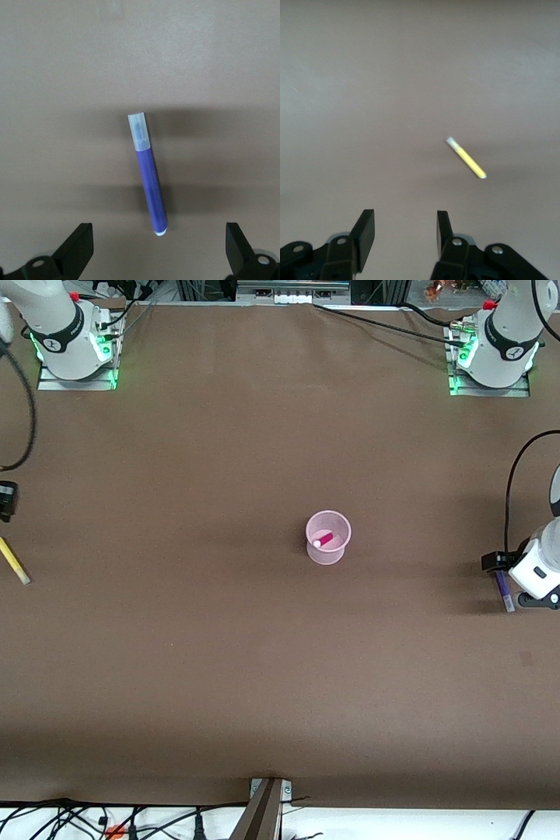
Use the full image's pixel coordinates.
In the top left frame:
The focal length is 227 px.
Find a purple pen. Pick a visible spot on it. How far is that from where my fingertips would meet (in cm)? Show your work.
Where the fingertips would meet: at (159, 227), depth ≈ 16.4 cm
Purple pen: at (149, 175), depth ≈ 21.7 cm
Forward = object depth − fingertip depth = 21.7 − 16.4 = 5.3 cm
Right of the fingertips ≈ -1.3 cm
Down from the fingertips ≈ -3.1 cm
Total distance = √(forward² + right² + down²) = √(5.3² + (-1.3)² + (-3.1)²) = 6.3 cm
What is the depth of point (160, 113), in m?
0.215
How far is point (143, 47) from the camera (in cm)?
20.0
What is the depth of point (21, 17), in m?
0.197
